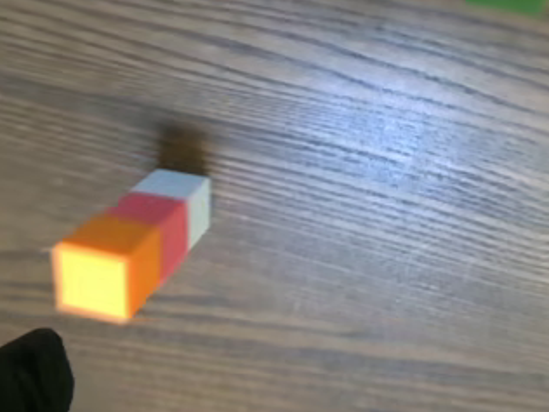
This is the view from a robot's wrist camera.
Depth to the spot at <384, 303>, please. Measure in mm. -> ~267 mm.
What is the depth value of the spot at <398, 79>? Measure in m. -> ~0.225 m.
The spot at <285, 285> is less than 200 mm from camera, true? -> No.
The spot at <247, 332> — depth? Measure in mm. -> ~297 mm.
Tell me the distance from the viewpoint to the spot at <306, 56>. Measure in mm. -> ~233 mm.
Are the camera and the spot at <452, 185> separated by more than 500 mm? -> No.
